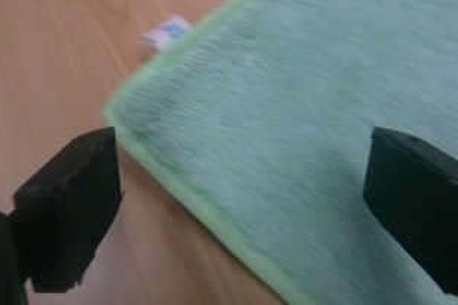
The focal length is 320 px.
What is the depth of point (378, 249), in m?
0.087
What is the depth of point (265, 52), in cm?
11.8
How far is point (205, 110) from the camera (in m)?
0.105
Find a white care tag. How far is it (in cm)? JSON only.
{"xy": [176, 26], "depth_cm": 15.8}
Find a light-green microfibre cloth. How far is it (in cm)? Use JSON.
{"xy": [371, 37], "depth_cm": 12.4}
